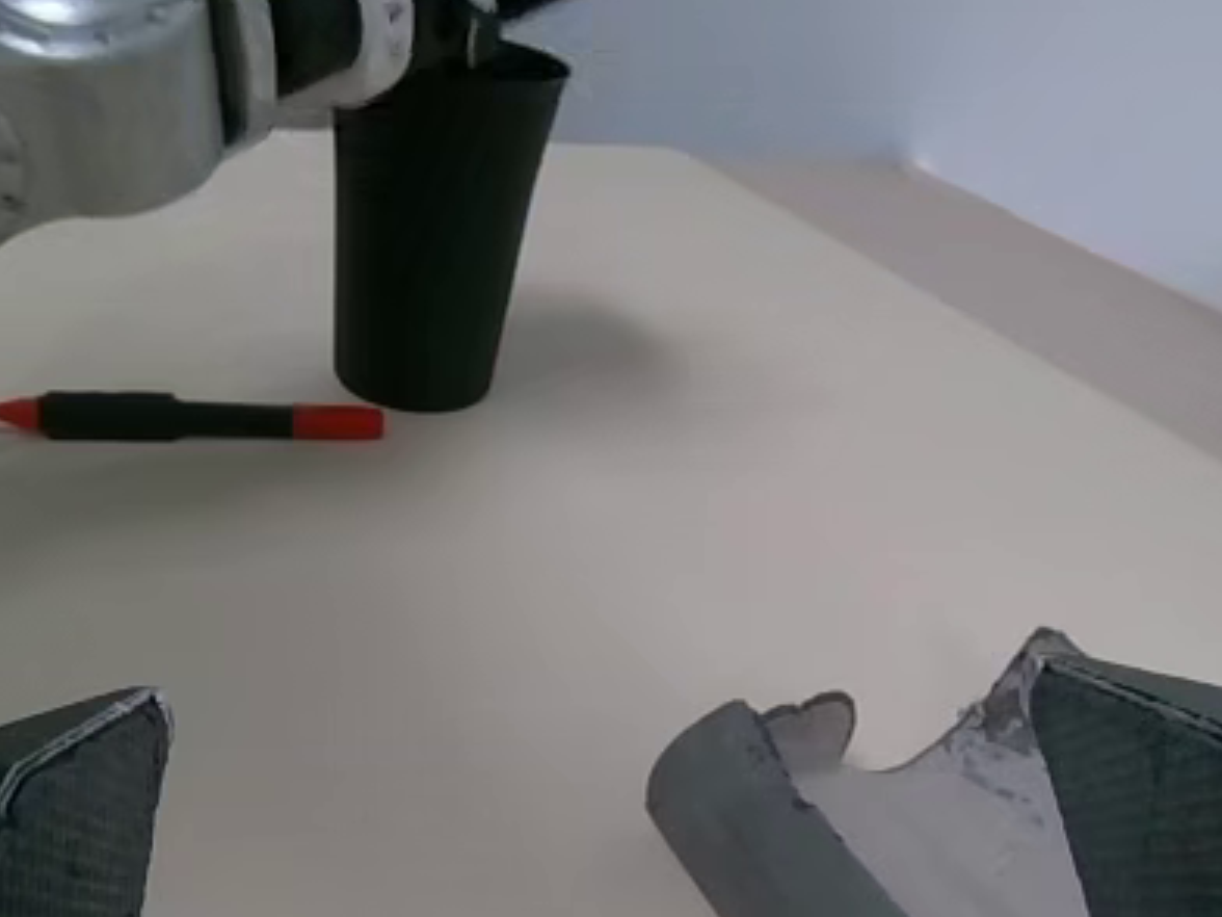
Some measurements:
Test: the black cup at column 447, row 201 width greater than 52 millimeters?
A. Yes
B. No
A. Yes
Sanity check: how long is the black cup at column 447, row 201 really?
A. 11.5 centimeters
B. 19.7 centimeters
A. 11.5 centimeters
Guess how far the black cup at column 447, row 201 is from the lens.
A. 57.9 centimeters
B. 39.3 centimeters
B. 39.3 centimeters
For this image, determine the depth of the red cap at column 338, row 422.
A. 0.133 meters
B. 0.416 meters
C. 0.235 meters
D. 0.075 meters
B. 0.416 meters
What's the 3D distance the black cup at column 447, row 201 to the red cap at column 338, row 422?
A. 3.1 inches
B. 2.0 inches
A. 3.1 inches
